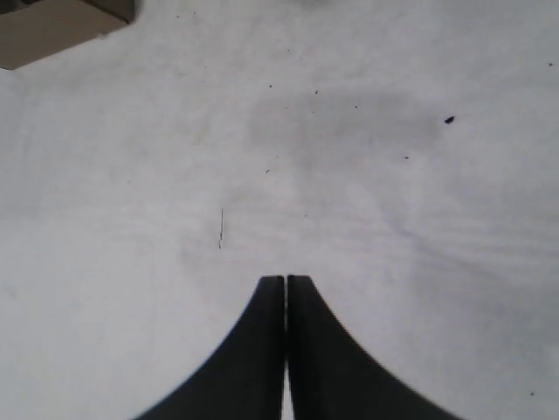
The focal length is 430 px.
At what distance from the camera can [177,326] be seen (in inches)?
10.11

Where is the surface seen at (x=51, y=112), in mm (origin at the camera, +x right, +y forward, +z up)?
(-174, 331, 60)

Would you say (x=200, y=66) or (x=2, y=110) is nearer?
(x=200, y=66)

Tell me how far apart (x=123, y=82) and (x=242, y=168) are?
0.384 ft

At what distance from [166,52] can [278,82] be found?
8.8 centimetres

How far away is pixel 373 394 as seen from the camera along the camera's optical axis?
0.214 feet

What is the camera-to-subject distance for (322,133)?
21.7 cm

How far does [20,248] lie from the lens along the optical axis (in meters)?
0.340

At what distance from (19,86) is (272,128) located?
0.807 feet

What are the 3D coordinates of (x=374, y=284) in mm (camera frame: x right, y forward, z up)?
(43, 200, -43)

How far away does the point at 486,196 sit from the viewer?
17.9 centimetres

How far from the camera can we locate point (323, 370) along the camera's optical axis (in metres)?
0.073

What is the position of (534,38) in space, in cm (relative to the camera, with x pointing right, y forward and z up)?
(10.1, 17.4, 6.1)

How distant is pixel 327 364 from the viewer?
0.075 m

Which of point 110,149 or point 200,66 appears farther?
point 110,149

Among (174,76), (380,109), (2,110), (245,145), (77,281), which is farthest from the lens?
(2,110)

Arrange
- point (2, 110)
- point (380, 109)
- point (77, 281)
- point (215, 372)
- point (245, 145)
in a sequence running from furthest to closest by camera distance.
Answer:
point (2, 110)
point (77, 281)
point (245, 145)
point (380, 109)
point (215, 372)

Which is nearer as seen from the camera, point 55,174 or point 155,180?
point 155,180

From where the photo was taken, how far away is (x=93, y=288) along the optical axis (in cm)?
29.6

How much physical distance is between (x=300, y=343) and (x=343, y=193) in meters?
0.131

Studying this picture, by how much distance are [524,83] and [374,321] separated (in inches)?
4.68

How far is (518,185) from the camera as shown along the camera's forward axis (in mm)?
173
